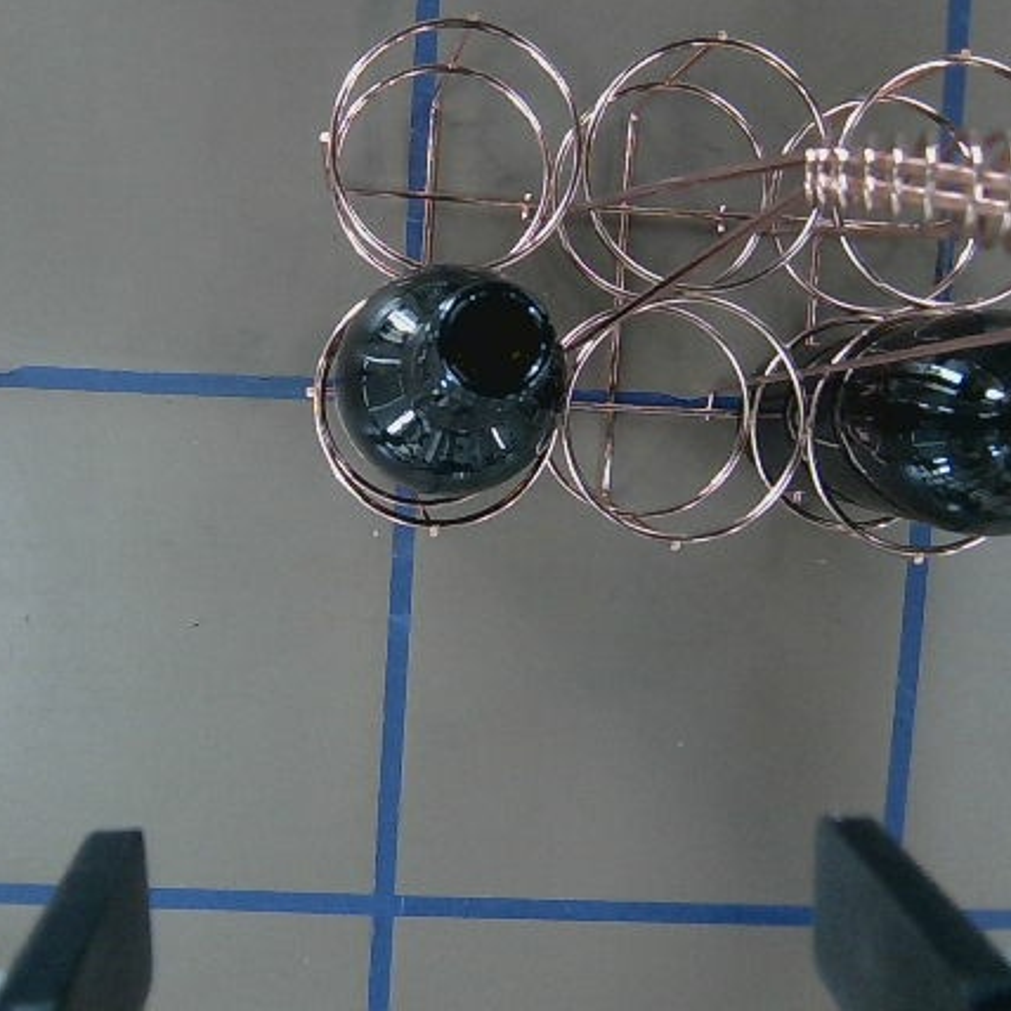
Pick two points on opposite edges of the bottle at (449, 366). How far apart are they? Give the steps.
Real span ~ 6.7 cm
Endpoints: (449, 268), (449, 492)
Span in pixels = 492 - 268 = 224 px
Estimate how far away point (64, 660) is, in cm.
49.6
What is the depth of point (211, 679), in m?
0.50
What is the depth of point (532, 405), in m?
0.32
